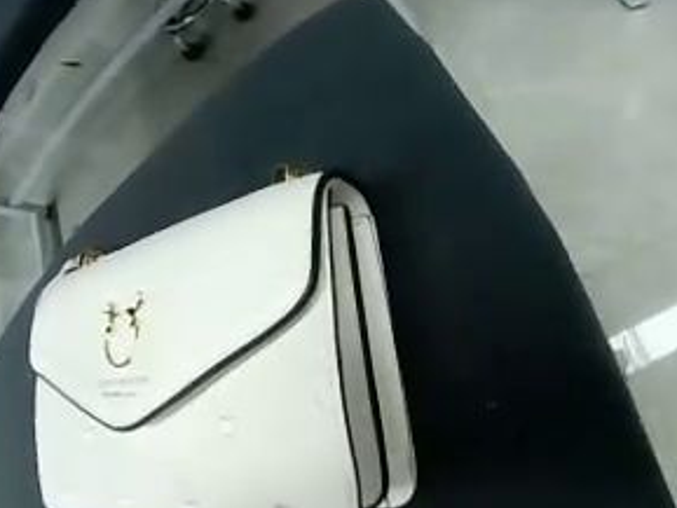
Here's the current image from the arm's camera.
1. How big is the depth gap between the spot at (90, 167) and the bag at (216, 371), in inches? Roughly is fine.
The gap is 61 in.
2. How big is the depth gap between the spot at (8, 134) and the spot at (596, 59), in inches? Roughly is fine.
The gap is 58 in.
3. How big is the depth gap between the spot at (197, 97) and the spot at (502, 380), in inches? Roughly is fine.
The gap is 50 in.
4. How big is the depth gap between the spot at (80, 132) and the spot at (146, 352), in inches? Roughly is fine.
The gap is 64 in.
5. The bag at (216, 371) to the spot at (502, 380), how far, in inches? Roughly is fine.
Roughly 4 in in a straight line.
